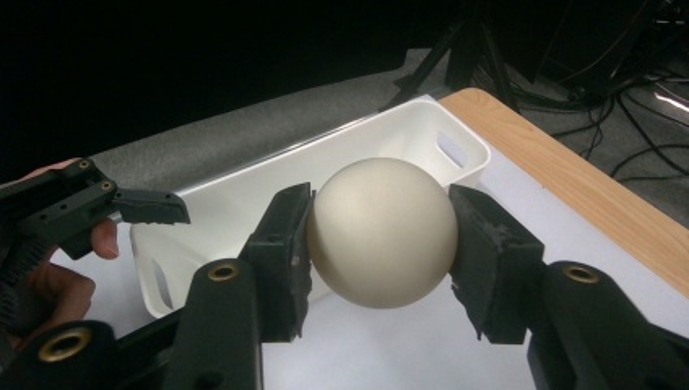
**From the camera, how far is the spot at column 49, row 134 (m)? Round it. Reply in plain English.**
From where the picture was taken, the spot at column 49, row 134 is about 1.05 m away.

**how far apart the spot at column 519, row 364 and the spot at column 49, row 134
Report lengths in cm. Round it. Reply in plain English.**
distance from the spot at column 519, row 364 to the spot at column 49, row 134 is roughly 132 cm

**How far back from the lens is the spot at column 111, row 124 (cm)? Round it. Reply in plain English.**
In camera coordinates, the spot at column 111, row 124 has a depth of 112 cm.

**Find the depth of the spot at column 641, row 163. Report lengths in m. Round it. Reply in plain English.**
The camera is separated from the spot at column 641, row 163 by 1.24 m.

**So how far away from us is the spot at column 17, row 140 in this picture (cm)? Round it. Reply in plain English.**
The depth of the spot at column 17, row 140 is 103 cm.

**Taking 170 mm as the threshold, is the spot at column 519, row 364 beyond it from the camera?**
Yes

